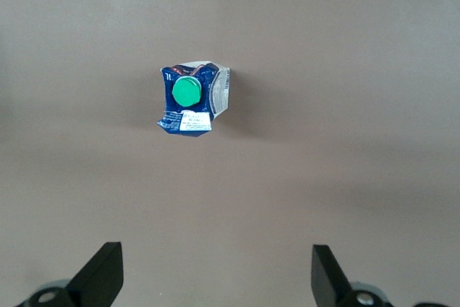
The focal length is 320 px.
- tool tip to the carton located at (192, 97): 22.3 cm.
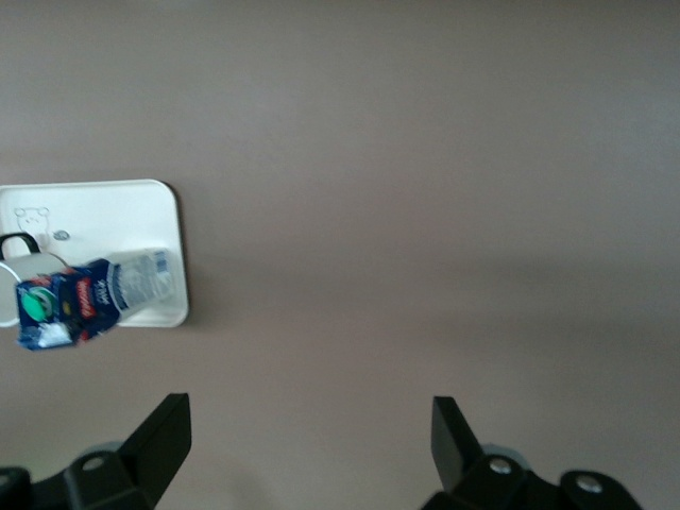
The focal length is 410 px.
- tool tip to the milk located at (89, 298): 41.3 cm.
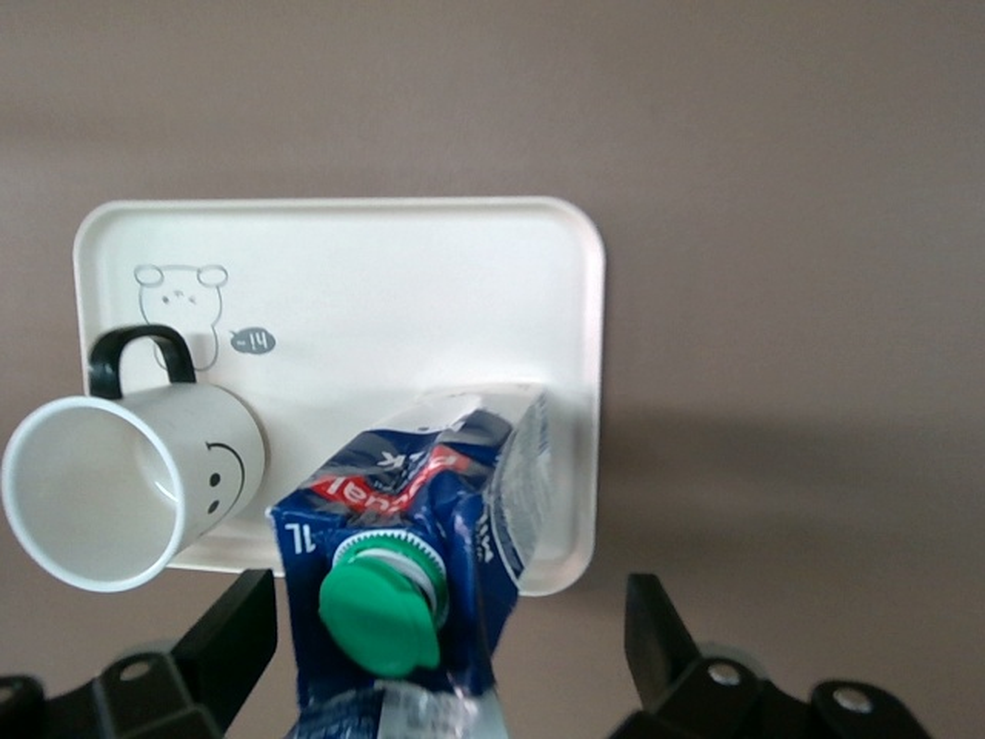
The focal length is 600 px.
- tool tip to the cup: 27.3 cm.
